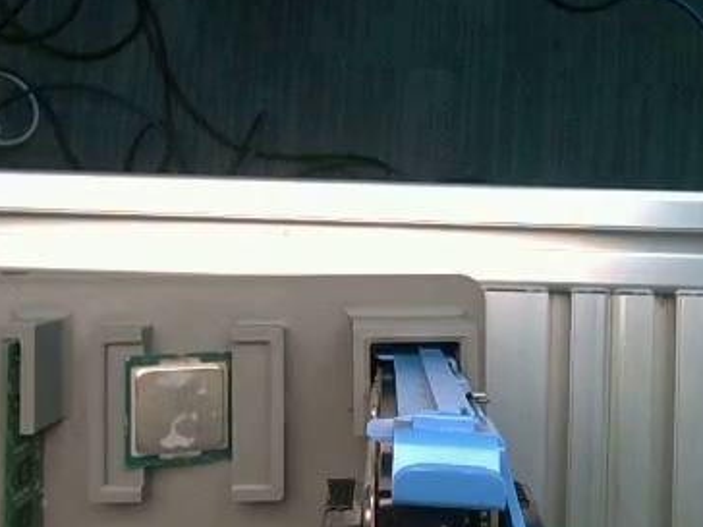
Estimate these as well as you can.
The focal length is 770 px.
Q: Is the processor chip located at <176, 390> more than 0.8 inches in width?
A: Yes
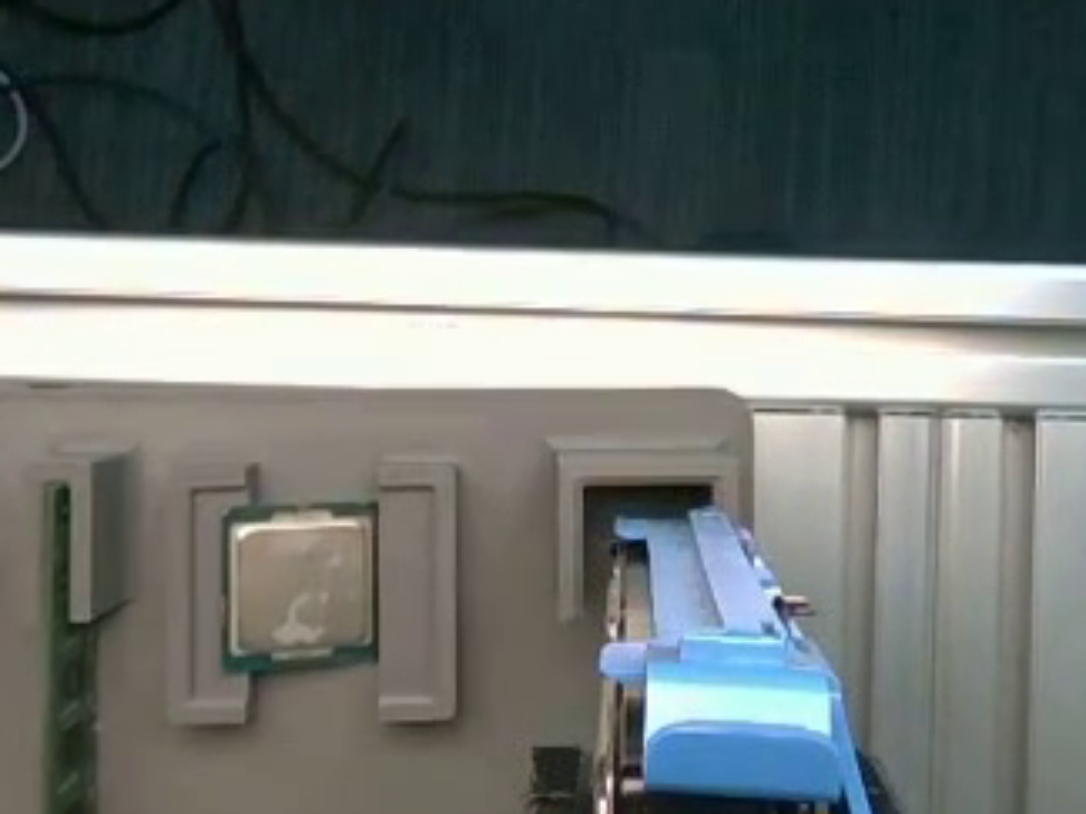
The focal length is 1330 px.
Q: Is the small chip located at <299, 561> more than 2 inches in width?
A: No
